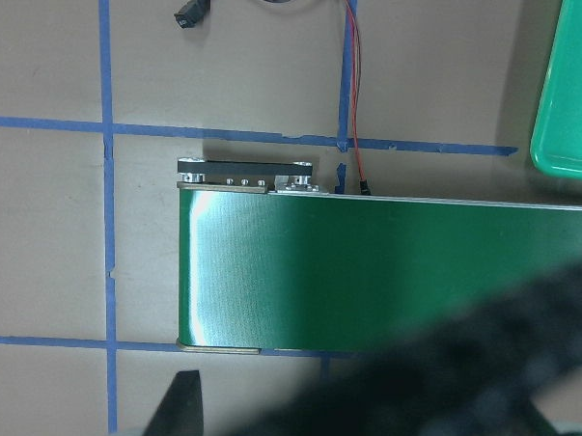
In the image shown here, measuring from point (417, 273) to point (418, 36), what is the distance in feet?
0.776

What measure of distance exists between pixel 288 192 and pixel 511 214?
205 millimetres

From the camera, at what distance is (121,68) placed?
0.447m

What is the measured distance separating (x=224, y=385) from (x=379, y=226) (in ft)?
0.884

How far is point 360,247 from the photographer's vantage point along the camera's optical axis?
0.408 meters

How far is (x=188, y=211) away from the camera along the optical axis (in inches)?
15.75

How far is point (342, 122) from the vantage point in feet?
1.510

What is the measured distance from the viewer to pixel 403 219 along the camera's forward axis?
0.403 metres

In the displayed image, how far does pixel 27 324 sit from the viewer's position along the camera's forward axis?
0.501 meters

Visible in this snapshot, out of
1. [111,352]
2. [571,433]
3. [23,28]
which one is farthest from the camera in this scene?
[111,352]

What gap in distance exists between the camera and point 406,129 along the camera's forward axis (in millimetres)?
462

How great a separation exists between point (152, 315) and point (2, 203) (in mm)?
196

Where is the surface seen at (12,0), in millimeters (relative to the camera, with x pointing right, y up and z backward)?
(-270, 211, -433)

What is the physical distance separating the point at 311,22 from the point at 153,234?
0.894ft

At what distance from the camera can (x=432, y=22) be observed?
441 millimetres

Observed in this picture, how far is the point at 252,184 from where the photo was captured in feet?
1.387

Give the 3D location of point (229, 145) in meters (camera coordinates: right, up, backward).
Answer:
(-0.064, 0.076, -0.463)

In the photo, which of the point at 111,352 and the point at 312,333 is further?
the point at 111,352

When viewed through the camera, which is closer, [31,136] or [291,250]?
[291,250]

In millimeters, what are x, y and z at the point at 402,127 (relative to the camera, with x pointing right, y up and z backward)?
(116, 94, -462)

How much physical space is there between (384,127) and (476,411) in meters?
0.358

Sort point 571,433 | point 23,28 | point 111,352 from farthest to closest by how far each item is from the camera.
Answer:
point 111,352, point 23,28, point 571,433
